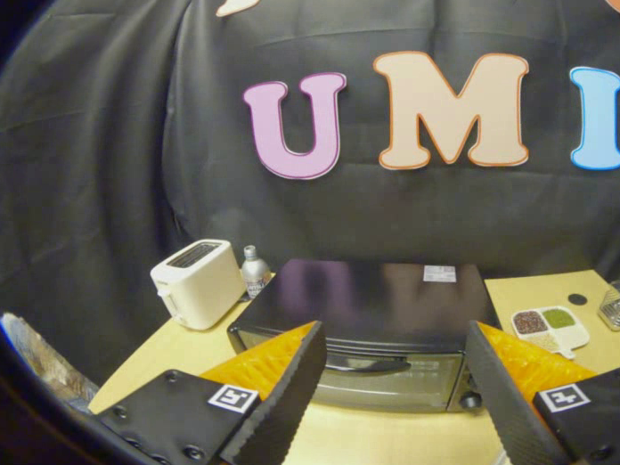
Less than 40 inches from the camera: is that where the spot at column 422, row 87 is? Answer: yes
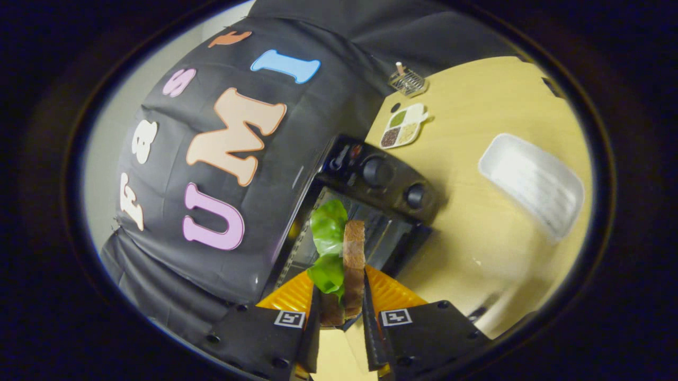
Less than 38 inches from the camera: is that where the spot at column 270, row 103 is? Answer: yes
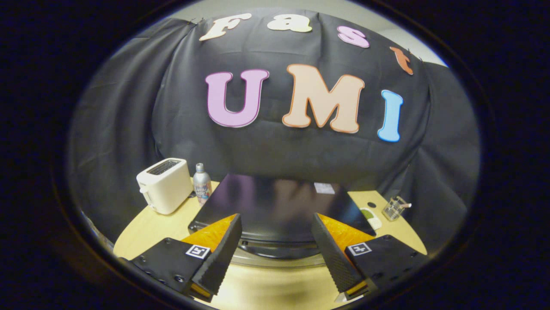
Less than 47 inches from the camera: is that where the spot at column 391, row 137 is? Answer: yes
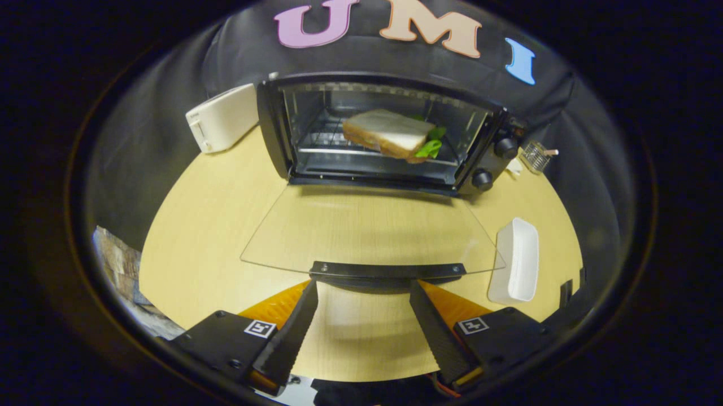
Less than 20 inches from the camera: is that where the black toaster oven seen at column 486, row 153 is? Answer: yes
